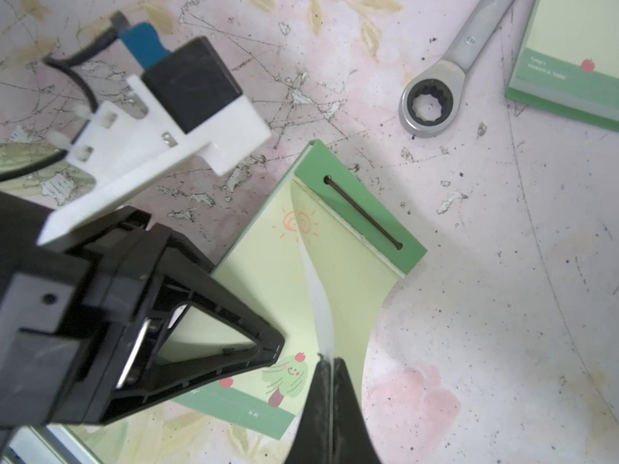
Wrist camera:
Prompt: how far away is the spot at (433,387) from the camera in this shot
Tell me briefly.
Response: Roughly 16.6 centimeters.

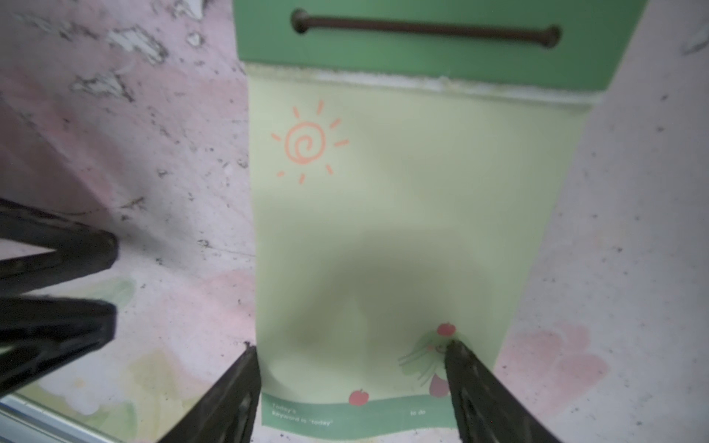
Prompt: how far away is the spot at (372,132) from the camera in this shot
Tell me briefly.
Response: Roughly 7.1 centimeters.

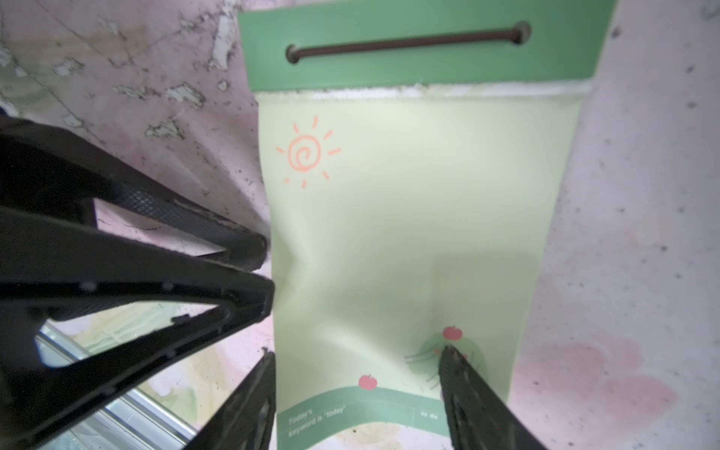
Prompt: how far away is the spot at (198,437) from the camera in this shot
Tell me briefly.
Response: Roughly 6.0 centimeters.

